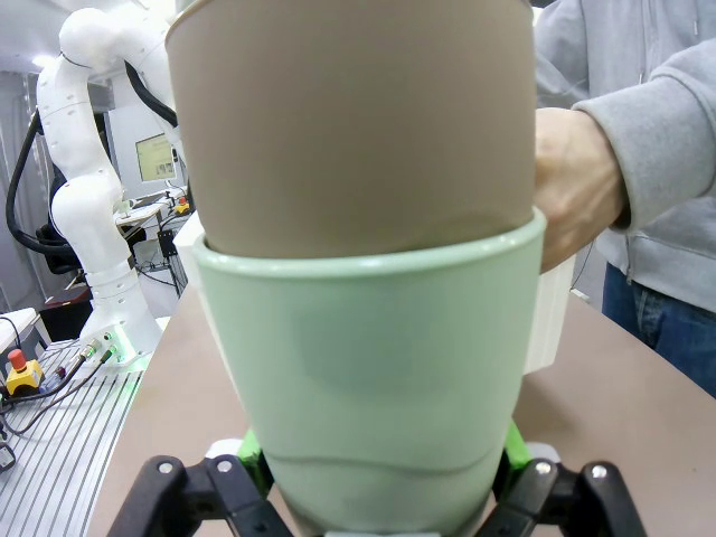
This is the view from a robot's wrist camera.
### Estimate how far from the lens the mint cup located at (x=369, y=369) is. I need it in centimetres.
6.5 cm

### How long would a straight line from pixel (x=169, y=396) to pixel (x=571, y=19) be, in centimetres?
71.4 cm

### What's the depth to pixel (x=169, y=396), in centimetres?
42.3 cm

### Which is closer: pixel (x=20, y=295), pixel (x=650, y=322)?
pixel (x=650, y=322)

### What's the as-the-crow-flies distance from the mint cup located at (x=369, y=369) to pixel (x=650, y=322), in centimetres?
64.2 cm

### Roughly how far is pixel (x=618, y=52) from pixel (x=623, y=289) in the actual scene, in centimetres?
37.2 cm

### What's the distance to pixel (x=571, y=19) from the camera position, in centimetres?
41.2 cm

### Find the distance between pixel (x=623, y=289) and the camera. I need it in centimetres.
55.9 cm

